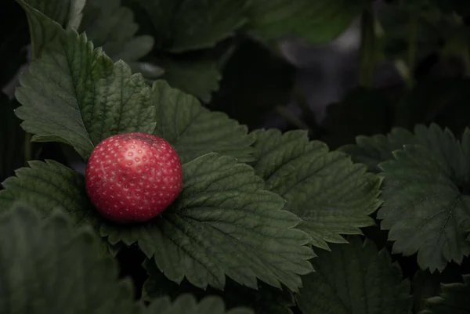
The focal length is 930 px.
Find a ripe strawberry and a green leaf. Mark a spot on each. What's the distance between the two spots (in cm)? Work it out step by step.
Ripe strawberry: pixel (133, 177), depth ≈ 27.5 cm
Green leaf: pixel (222, 230), depth ≈ 28.5 cm
Offset across the image ≈ 3.1 cm
Depth offset = 28.5 - 27.5 = 1.0 cm
Straight-line distance = sqrt(offset across the image^2 + depth offset^2) = sqrt(3.1^2 + 1.0^2) = 3.3 cm
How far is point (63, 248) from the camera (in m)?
0.239
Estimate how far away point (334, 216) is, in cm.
31.3
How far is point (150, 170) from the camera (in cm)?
27.5
